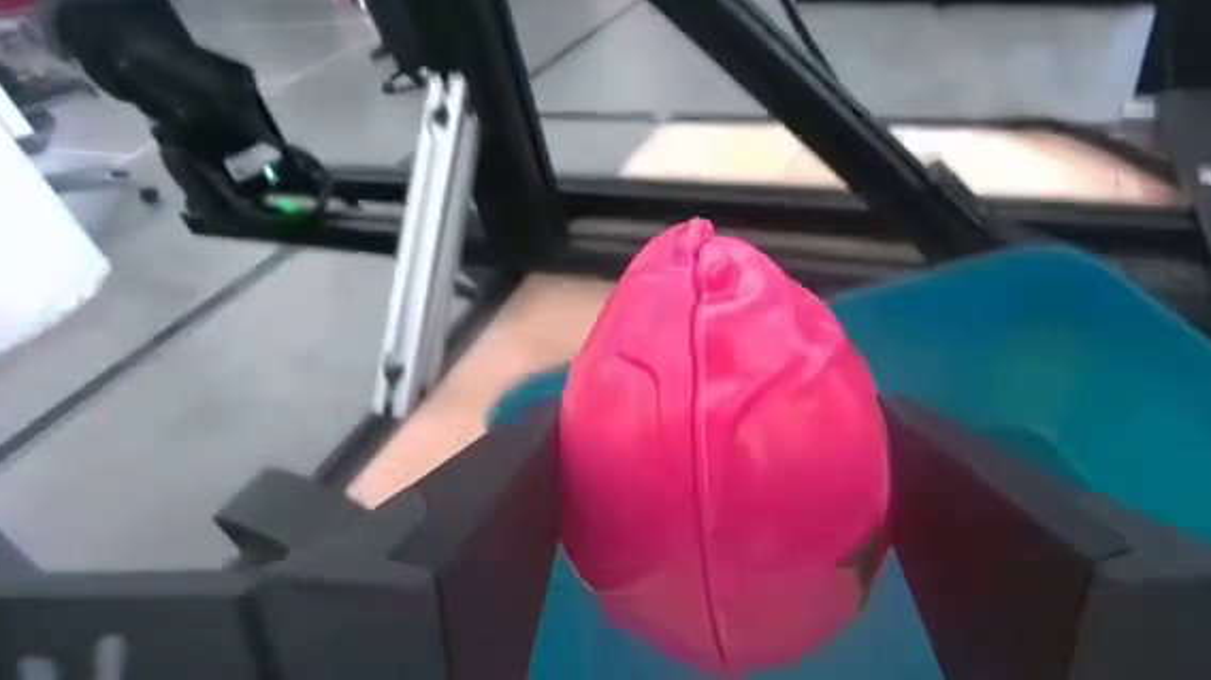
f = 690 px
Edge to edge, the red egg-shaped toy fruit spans 4.8 centimetres.
